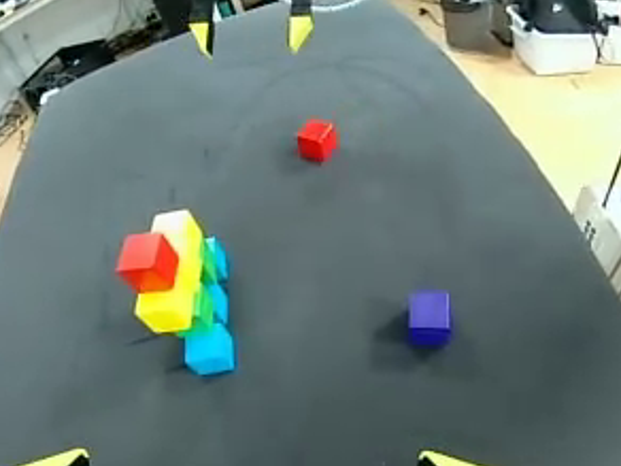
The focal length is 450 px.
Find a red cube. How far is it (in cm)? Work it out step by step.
Pixel: (147, 262)
Opposite edges: (118, 262), (177, 262)
Span in the image = 177 - 118 = 59 px
True span ≈ 4.1 cm
Depth = focal length × true span / span in the image = 450 × 4.1 / 59 = 31.3 cm
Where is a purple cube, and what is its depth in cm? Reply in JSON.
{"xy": [430, 307], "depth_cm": 30.7}
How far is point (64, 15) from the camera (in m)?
2.62
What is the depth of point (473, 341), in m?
0.31
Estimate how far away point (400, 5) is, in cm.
202.6
